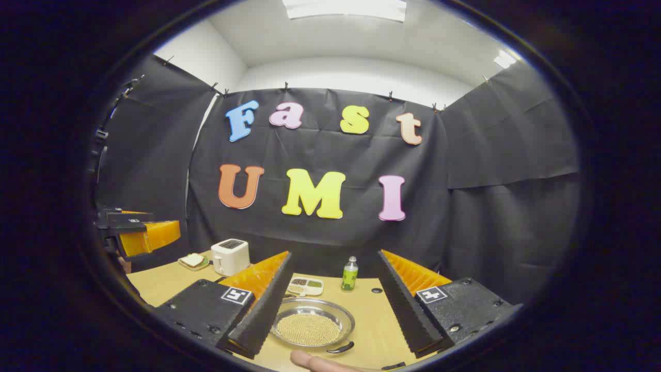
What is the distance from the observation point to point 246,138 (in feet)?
3.137

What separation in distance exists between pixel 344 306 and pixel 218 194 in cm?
98.0

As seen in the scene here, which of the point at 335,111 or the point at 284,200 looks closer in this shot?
the point at 284,200

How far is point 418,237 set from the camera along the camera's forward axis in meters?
0.919

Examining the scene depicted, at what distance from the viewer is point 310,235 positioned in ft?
3.082

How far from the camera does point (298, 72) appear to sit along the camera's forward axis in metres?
1.118

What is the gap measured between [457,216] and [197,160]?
1725mm

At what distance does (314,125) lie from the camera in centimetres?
106.7

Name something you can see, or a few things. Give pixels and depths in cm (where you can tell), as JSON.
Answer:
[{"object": "sandwich", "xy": [193, 261]}, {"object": "green bottle", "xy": [349, 274], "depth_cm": 62.3}, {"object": "pot", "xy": [312, 325]}]

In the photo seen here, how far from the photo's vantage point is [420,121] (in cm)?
107.8

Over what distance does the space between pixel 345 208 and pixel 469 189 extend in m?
0.791

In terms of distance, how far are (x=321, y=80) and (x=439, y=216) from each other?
5.135 feet

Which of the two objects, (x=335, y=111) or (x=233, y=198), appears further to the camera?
(x=335, y=111)

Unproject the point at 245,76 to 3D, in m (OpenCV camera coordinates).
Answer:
(-0.790, -1.179, 0.994)

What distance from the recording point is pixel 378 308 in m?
0.482

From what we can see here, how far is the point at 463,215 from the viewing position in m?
0.752

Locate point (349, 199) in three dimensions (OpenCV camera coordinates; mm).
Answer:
(107, 61, 981)
